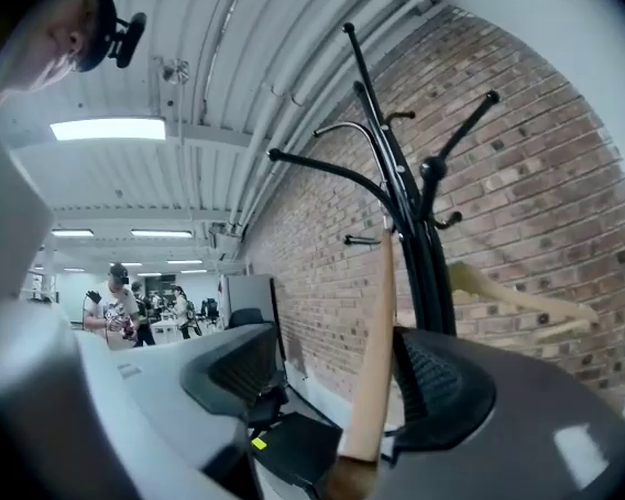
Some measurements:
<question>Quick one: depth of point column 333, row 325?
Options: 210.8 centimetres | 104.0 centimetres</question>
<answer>104.0 centimetres</answer>
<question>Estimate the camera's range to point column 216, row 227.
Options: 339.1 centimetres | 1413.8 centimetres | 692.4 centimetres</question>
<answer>339.1 centimetres</answer>
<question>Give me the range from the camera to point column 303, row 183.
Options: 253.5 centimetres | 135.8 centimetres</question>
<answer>135.8 centimetres</answer>
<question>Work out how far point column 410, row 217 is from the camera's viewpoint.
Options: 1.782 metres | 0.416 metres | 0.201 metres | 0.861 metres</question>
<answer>0.201 metres</answer>
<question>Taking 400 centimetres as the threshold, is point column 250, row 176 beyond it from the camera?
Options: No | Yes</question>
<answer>No</answer>
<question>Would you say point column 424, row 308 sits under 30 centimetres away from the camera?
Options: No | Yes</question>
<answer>Yes</answer>
